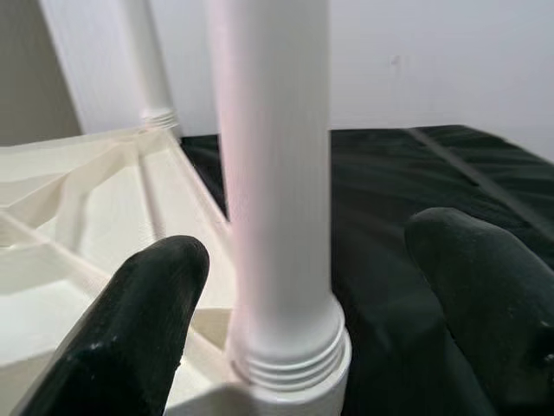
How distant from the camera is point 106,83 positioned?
1.622 feet

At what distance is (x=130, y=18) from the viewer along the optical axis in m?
0.47

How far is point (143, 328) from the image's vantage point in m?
0.06

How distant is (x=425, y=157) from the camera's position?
0.50 metres

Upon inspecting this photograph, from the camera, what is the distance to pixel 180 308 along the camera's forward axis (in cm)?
7.8

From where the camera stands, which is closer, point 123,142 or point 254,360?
point 254,360

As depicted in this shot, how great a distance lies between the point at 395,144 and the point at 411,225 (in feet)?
1.44

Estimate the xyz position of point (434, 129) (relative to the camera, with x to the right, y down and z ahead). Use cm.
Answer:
(22.8, -10.7, 50.4)

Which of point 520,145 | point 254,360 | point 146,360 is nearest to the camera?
point 146,360

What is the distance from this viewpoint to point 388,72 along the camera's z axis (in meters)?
0.48

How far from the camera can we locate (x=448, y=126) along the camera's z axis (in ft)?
1.62

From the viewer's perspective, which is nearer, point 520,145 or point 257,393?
point 257,393

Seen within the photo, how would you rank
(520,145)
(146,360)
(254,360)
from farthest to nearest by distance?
(520,145), (254,360), (146,360)

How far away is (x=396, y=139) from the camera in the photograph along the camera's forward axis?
509mm

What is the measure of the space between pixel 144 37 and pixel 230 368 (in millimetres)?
466

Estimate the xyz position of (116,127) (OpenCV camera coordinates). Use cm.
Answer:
(-23.3, -11.0, 50.9)

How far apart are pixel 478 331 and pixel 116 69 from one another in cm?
54.0

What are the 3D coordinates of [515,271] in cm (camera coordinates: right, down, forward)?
(4.4, 1.3, 6.4)

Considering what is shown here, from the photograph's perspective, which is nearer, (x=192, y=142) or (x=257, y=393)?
(x=257, y=393)

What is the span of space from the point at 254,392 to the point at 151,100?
45.4 cm

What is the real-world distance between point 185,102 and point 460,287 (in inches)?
18.98

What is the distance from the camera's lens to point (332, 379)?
0.14 m

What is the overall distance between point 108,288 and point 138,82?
488 millimetres
